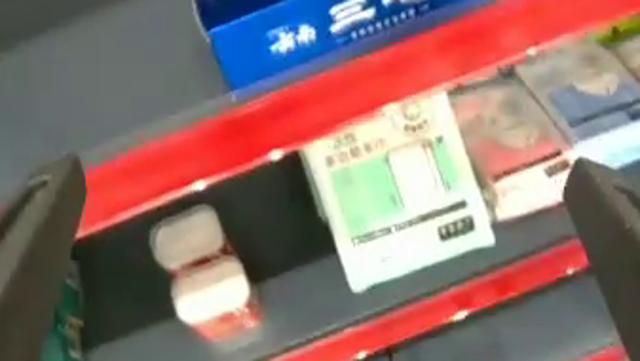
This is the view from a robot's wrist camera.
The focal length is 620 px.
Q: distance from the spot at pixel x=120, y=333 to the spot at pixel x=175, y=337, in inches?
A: 3
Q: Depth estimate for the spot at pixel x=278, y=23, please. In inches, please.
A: 13
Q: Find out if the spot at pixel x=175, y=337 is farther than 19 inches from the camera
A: yes
